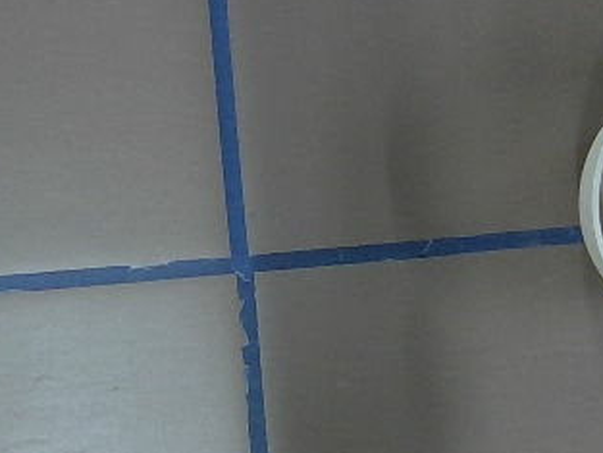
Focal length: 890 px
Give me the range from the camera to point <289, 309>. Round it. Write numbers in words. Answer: fifty centimetres
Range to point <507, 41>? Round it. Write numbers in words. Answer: fifty-one centimetres
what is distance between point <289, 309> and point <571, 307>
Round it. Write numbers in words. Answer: sixteen centimetres
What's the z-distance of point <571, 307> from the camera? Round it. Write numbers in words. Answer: fifty-two centimetres
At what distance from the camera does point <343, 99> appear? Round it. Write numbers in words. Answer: fifty centimetres
